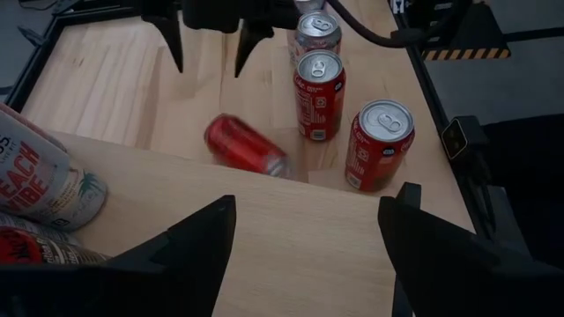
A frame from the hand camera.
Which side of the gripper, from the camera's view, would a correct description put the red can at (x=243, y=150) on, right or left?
left

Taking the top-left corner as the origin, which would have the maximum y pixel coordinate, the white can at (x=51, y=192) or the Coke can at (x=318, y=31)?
the white can

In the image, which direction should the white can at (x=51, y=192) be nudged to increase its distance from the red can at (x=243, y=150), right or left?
left

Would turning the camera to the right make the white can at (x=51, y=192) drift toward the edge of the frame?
yes

